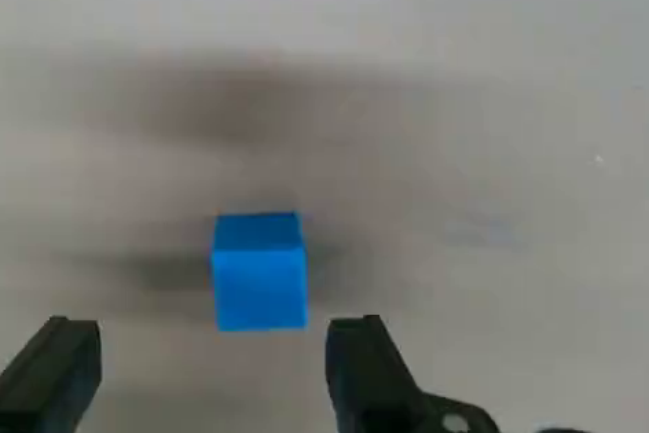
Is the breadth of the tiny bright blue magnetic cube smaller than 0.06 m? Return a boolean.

True

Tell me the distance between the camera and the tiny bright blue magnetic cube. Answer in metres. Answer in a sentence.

The z-distance from the camera to the tiny bright blue magnetic cube is 0.195 m.

